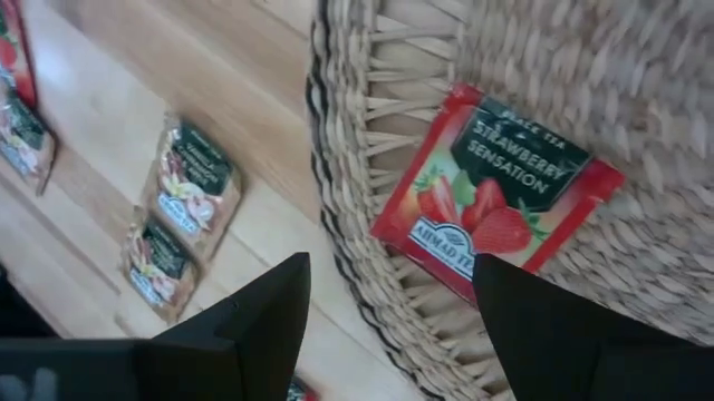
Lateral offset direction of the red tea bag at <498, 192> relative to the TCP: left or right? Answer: right
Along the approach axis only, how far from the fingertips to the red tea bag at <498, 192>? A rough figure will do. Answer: 4 centimetres
